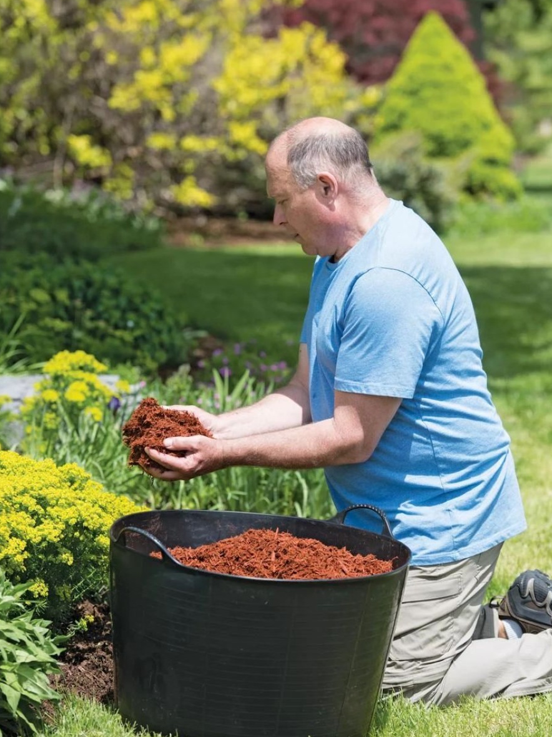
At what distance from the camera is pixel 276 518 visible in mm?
3075

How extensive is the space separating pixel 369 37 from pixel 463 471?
60.3ft

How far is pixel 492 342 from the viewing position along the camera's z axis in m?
8.26

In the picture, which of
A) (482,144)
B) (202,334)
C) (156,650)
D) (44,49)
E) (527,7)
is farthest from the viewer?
(527,7)

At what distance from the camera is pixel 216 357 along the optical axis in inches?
242

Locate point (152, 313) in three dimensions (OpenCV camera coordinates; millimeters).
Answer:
(-724, -322, 6285)

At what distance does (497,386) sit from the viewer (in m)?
7.07

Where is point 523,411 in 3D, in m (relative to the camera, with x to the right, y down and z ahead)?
(1.51, 0.26, 6.53)

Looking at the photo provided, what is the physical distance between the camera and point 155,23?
11.9 metres

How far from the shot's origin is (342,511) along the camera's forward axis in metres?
3.12

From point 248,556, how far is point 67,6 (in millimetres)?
10454

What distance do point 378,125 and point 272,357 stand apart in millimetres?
11626

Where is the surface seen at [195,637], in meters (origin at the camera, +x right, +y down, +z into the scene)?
(-0.19, 0.64, 2.54)

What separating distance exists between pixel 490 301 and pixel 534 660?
6.86 meters

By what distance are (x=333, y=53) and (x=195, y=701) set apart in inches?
509

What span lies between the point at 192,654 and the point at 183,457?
22.1 inches

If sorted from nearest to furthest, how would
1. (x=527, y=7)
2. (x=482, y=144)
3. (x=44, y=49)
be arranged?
(x=44, y=49) → (x=482, y=144) → (x=527, y=7)

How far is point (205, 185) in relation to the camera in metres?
13.7

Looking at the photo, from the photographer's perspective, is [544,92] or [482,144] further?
[544,92]

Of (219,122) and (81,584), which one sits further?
(219,122)

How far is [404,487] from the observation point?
10.1ft

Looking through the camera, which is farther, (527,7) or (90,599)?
(527,7)

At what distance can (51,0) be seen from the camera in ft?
38.9
